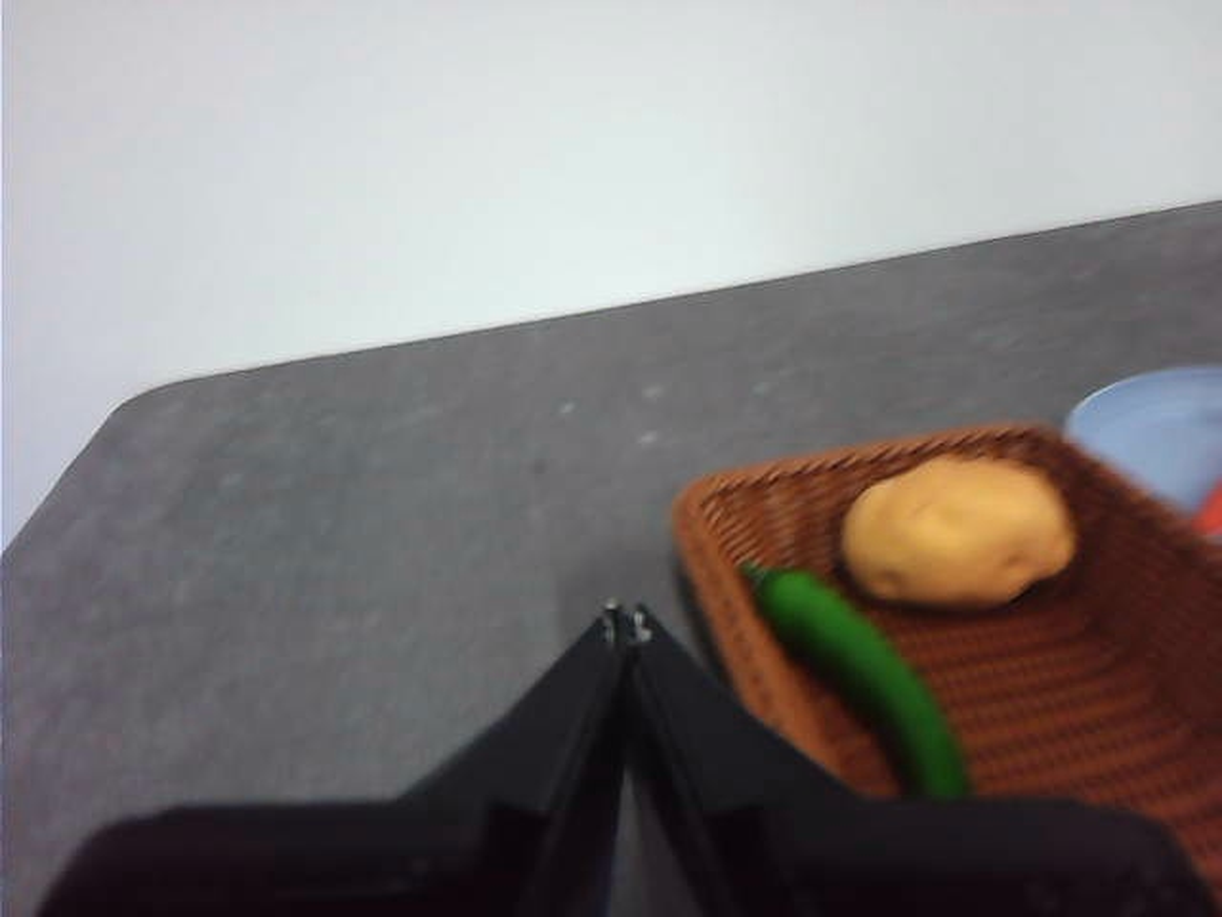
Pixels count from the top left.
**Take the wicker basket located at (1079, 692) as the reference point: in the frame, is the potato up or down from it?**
Up.

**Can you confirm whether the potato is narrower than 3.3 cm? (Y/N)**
N.

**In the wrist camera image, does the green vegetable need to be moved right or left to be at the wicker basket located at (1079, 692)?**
Right.

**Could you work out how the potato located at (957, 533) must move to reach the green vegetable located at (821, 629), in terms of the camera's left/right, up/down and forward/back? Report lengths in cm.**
Left by 5.8 cm, down by 3.7 cm, back by 1.2 cm.

